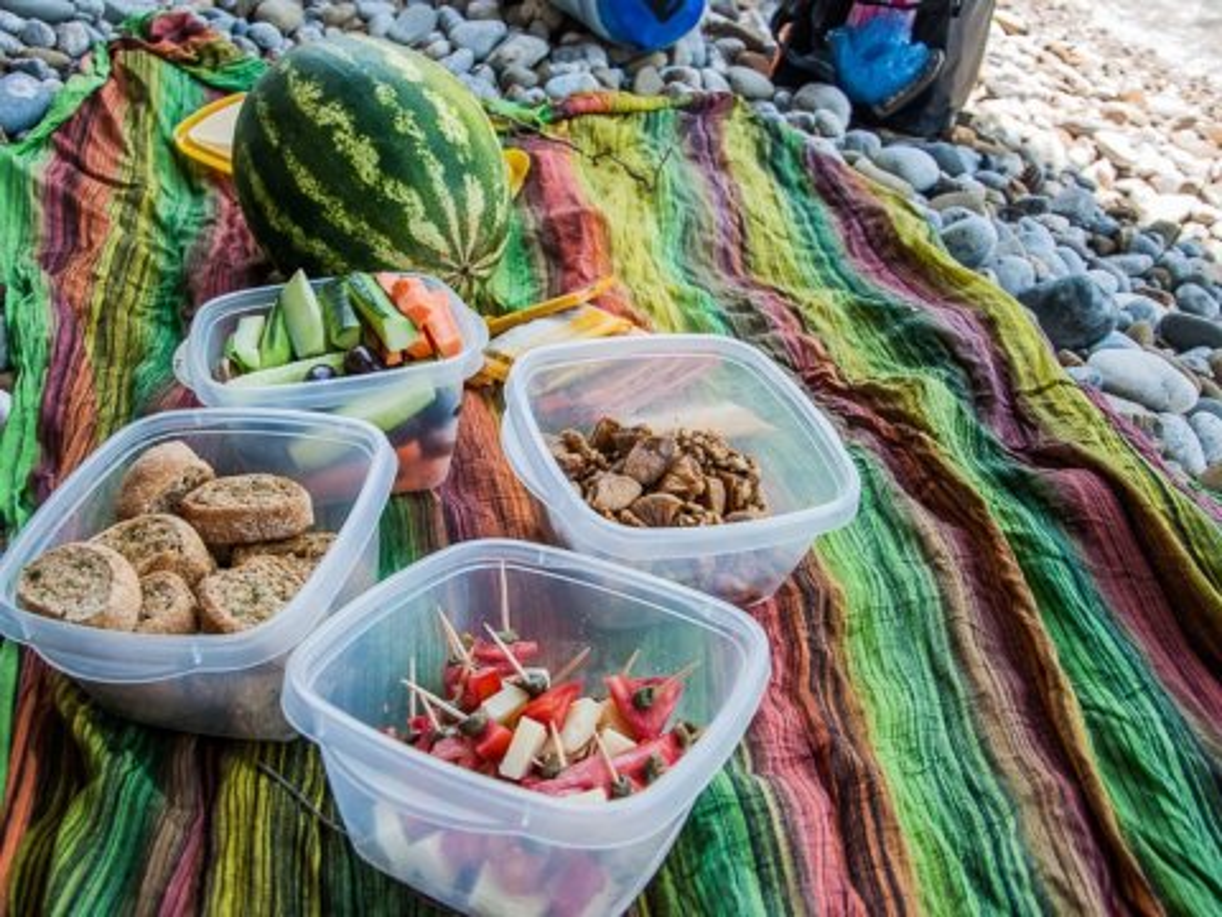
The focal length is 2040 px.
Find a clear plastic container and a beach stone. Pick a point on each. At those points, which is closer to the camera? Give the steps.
Clear plastic container: pixel (683, 403), depth ≈ 119.6 cm
Beach stone: pixel (1144, 380), depth ≈ 137.9 cm
Comparison: 119.6 < 137.9
Closer: clear plastic container
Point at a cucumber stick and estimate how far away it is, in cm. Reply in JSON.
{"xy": [288, 373], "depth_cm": 112.7}
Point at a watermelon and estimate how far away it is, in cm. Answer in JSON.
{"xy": [370, 166], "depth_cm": 124.3}
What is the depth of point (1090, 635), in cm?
112.4
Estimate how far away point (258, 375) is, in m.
1.125
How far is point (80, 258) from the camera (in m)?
1.332
